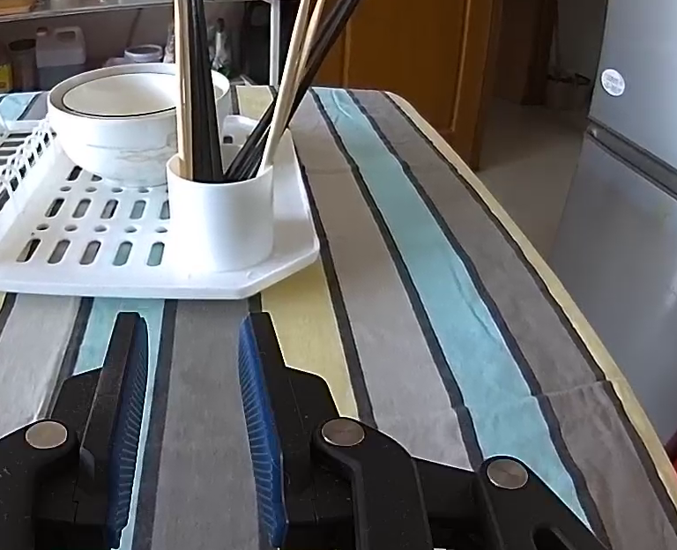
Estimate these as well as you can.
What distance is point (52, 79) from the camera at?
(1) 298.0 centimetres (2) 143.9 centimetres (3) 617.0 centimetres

(2)

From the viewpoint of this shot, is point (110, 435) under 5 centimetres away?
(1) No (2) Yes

(1)

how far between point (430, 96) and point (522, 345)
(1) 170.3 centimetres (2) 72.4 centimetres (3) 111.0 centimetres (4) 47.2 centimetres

(1)

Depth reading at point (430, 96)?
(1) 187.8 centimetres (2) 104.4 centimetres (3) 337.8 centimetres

(1)

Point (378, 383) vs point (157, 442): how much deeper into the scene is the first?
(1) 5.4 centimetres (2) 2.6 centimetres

(1)

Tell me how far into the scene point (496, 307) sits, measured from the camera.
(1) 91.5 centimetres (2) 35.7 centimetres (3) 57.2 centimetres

(2)

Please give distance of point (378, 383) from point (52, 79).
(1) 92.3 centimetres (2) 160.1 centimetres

(2)

